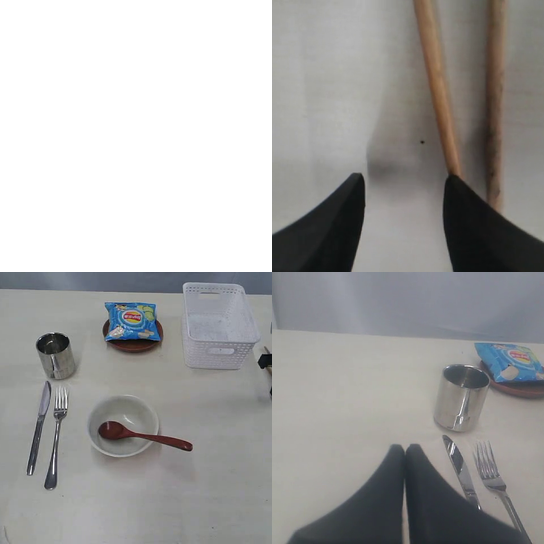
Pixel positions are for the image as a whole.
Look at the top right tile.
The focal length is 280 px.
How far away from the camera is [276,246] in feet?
0.206

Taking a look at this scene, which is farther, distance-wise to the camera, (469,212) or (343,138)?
(343,138)

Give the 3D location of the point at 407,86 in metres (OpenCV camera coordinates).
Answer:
(0.000, -0.019, 0.107)

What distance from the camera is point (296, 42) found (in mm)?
102

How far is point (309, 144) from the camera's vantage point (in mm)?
124

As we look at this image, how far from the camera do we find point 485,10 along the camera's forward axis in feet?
0.299

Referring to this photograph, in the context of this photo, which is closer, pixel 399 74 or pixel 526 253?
pixel 526 253

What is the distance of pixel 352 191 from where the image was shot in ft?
0.320

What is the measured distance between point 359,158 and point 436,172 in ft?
0.115

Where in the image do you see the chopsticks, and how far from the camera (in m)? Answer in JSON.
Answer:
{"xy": [438, 85], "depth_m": 0.104}

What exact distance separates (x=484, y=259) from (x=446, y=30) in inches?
2.79

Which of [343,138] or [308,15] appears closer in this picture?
[308,15]

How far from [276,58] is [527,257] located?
0.104 metres

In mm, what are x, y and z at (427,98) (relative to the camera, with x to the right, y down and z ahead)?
(8, -15, 108)

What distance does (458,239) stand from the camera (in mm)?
98

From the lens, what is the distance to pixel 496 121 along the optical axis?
110mm

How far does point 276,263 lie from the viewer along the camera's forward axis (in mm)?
54

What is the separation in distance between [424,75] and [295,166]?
0.076 m
